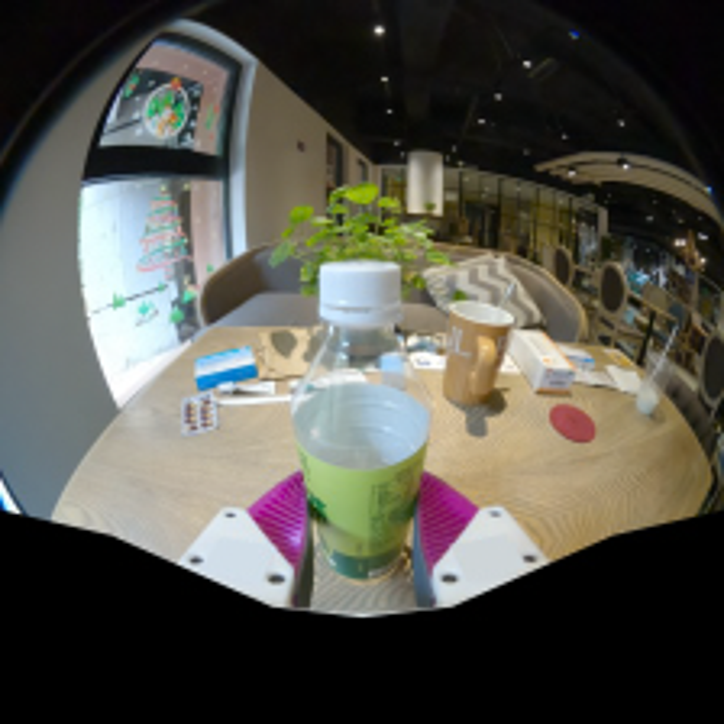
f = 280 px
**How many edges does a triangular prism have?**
Nine edges

**How much more distant than the spot at pixel column 476, row 437 is the spot at pixel column 176, row 344 in m?**
0.88 m

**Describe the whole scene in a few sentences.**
A wide fisheye view shows a light wooden table holding a bottle, a brown mug, small boxes, a blister pack and a flat red disc. Behind the table are a leafy green plant and a seat with a zigzag-patterned cushion. A window with festive decorations is on the left, and the dark ceiling is dotted with small lights.

**please estimate depth for the spot at pixel column 244, row 153
In m, please.**
1.30 m

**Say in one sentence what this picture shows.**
A gripper with magenta fingers is at a clear bottle with a white cap and green label, at a wooden table in what looks like a café.

**please estimate depth for the point located at column 360, row 473
In m, please.**
0.09 m

**Of the spot at pixel column 289, row 156 and the spot at pixel column 366, row 159, which sits deeper in the scene?**
The spot at pixel column 366, row 159

